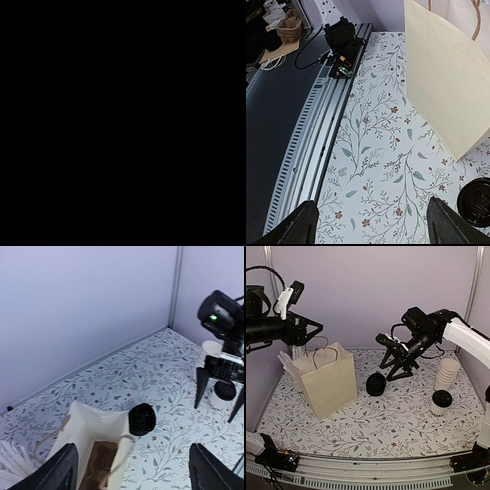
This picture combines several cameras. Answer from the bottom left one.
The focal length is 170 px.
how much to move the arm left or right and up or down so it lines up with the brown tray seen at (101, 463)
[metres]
0.091m to the left / 0.354m down.
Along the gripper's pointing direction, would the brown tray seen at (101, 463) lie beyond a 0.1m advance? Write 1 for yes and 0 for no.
1
